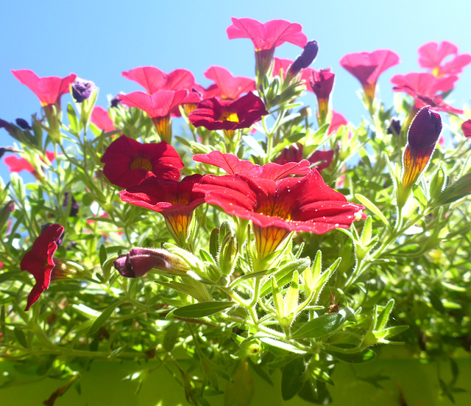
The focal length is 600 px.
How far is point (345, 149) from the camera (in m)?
0.226
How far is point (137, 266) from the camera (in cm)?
13.3
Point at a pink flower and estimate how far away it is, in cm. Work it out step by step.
Position in the image: (45, 85)
Edge pixels: (12, 72), (68, 92)
Size in pixels = √((68 - 12)² + (92 - 72)²) = 59 px
Actual size ≈ 2.2 cm
Depth = focal length · actual size / size in pixels = 600 · 2.2 / 59 = 22.4 cm
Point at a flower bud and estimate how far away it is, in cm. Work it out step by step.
Position in the image: (149, 262)
Edge pixels: (113, 263), (184, 262)
Size in pixels = √((184 - 113)² + (263 - 262)²) = 71 px
Actual size ≈ 1.6 cm
Depth = focal length · actual size / size in pixels = 600 · 1.6 / 71 = 13.5 cm
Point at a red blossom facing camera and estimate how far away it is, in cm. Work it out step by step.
Position in the image: (41, 261)
Edge pixels: (27, 309), (52, 224)
Size in pixels = √((52 - 27)² + (309 - 224)²) = 89 px
Actual size ≈ 2.5 cm
Depth = focal length · actual size / size in pixels = 600 · 2.5 / 89 = 16.9 cm
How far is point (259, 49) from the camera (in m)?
0.214
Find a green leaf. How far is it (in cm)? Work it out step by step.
Position in the image: (202, 309)
Edge pixels: (173, 313), (234, 303)
Size in pixels = √((234 - 173)² + (313 - 303)²) = 62 px
Actual size ≈ 1.5 cm
Depth = focal length · actual size / size in pixels = 600 · 1.5 / 62 = 14.5 cm
